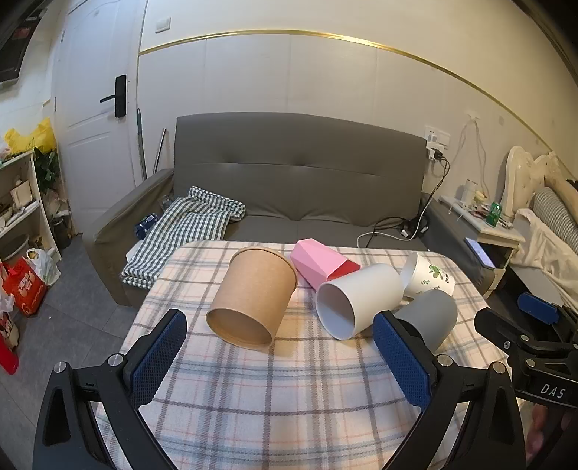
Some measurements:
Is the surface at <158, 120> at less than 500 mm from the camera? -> No
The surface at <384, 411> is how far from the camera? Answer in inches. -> 6.5 in
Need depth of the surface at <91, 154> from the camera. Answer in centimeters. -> 97.9 cm
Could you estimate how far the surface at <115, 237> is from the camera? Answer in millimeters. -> 616 mm
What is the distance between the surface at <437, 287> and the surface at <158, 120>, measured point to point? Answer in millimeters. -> 1274 mm
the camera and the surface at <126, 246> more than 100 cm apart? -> No
